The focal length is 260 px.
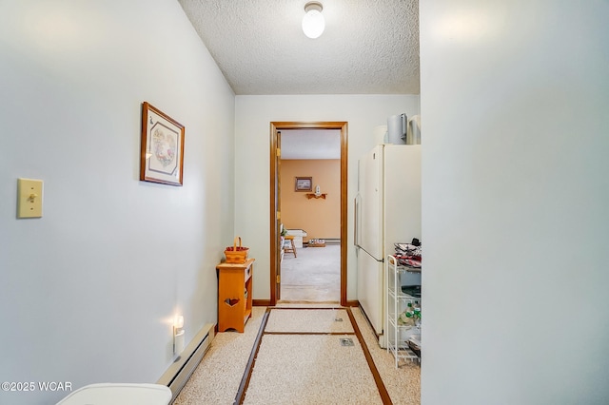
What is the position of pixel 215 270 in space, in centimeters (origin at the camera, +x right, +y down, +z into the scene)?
(-84, 64, 246)

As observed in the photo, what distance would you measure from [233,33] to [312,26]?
0.69 meters

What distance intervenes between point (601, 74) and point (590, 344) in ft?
1.55

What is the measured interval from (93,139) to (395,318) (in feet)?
6.88

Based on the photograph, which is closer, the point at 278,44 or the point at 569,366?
the point at 569,366

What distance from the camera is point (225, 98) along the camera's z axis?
2.78 m

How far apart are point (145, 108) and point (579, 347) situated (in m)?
1.75

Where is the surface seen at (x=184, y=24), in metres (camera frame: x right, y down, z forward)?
(-0.83, -1.22, 1.79)

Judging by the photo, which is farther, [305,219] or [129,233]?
[305,219]

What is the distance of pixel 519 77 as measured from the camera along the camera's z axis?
60 centimetres

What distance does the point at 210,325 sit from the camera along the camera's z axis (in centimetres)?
226

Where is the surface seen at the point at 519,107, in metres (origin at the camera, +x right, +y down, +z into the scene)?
(0.50, -0.22, 0.61)

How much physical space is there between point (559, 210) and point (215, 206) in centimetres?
243

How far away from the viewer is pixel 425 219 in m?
1.11

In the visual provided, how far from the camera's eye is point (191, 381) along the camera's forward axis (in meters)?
1.74

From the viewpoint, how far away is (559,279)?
517 mm

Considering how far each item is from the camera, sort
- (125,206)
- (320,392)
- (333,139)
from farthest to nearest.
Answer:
1. (333,139)
2. (320,392)
3. (125,206)

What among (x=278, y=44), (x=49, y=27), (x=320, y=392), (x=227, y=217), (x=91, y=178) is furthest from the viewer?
(x=227, y=217)

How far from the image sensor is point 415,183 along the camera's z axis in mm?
2168

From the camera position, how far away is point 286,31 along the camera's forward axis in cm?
200

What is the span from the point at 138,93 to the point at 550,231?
5.44ft

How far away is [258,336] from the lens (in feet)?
7.77

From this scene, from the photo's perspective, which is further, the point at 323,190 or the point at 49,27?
the point at 323,190
